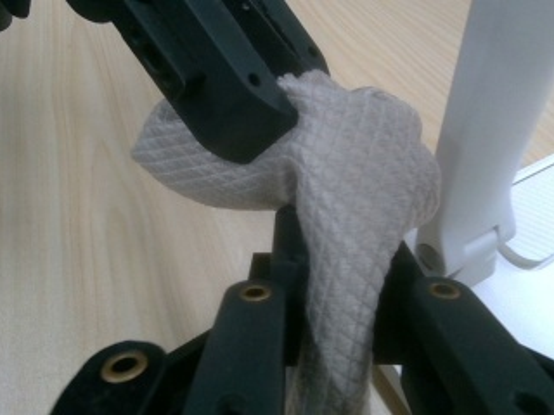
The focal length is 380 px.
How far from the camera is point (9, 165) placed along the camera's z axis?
20.2 cm

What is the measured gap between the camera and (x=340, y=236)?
0.073 metres

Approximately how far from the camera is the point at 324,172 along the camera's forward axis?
74mm

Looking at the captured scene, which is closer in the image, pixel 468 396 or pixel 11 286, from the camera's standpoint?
pixel 468 396

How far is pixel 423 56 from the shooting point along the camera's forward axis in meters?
0.294

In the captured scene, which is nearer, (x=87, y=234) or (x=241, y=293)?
(x=241, y=293)

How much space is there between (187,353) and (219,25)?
2.16 inches

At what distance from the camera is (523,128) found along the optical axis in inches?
4.12

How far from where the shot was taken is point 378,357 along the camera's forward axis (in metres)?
0.075

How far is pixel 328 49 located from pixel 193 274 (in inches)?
8.27

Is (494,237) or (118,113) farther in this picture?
(118,113)

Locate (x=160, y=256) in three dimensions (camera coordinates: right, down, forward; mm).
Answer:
(-53, 22, 173)

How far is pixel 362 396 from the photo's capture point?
0.070 m

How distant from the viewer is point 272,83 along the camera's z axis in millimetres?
67

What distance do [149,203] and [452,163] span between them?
0.142 meters

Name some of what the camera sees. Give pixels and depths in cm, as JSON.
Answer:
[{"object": "cloth", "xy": [352, 189], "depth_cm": 7.4}]

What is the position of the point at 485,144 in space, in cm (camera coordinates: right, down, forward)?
(6.0, -1.8, 10.5)

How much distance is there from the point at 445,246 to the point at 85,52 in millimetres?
268
